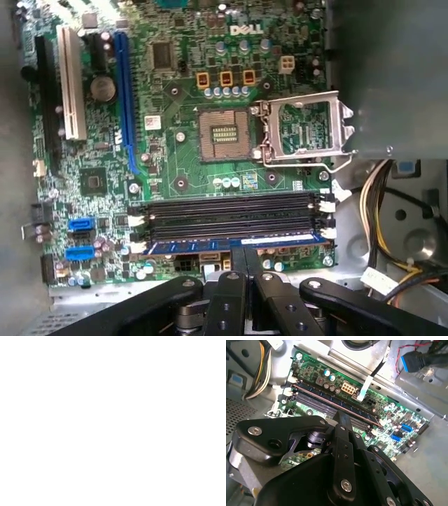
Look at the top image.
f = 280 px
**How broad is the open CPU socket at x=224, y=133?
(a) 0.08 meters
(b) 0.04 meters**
b

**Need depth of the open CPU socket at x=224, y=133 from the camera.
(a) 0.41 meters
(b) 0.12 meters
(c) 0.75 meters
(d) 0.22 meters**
d

